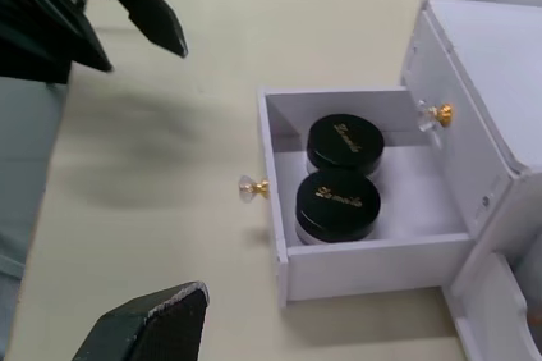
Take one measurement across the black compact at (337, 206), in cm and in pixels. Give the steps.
Real size ≈ 5.3 cm
Endpoints: (297, 206), (380, 206)
Size in the image = 380 - 297 = 83 px
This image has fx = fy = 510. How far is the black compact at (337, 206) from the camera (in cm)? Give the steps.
Distance from the camera = focal length · real size / size in the image = 510 · 5.3 / 83 = 32.6 cm
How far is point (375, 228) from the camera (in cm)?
35.2
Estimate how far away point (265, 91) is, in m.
0.356
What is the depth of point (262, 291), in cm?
31.8
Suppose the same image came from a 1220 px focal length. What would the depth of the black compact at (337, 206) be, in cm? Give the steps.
Distance from the camera = focal length · real size / size in the image = 1220 · 5.3 / 83 = 77.9 cm
